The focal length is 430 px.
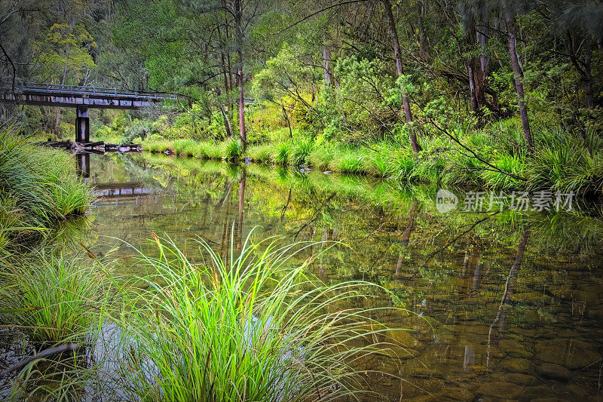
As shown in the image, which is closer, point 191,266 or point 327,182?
point 191,266

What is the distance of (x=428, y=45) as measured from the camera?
1373 cm

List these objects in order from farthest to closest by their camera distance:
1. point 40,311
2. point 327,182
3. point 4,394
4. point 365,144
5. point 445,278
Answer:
point 365,144 > point 327,182 > point 445,278 > point 40,311 > point 4,394

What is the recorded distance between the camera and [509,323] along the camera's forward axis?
308cm

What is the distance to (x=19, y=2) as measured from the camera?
927cm

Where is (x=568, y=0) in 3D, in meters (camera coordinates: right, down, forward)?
(3.70, -2.78, 5.89)

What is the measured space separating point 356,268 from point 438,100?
23.7 ft

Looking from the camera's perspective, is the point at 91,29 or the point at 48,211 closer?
the point at 48,211

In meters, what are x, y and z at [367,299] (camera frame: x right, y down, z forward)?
(0.55, 0.82, 3.54)

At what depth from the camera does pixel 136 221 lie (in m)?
6.80

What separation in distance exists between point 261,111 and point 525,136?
1452 cm

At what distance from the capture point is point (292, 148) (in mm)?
17031

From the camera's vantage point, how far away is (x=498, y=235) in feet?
19.0

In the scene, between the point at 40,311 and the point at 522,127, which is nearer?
the point at 40,311

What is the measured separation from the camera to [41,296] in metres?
2.59

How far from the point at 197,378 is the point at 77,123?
3907 cm

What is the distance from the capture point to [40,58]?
28.1 metres

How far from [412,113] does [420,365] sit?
1096 cm

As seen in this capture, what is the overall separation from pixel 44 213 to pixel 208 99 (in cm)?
1649

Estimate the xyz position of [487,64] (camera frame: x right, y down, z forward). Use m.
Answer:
(5.11, -3.75, 11.69)

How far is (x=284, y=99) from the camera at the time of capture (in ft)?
61.4

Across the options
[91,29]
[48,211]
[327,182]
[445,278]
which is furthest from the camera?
[91,29]

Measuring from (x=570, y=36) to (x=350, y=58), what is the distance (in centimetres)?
583
